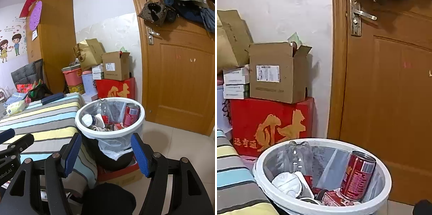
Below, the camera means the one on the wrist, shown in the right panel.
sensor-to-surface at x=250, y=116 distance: 1019 mm
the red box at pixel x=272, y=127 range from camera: 1019 mm
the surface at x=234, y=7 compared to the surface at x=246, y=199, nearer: the surface at x=246, y=199
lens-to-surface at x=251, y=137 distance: 1049 mm
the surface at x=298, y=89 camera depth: 975 mm
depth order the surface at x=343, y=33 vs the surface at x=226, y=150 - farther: the surface at x=343, y=33
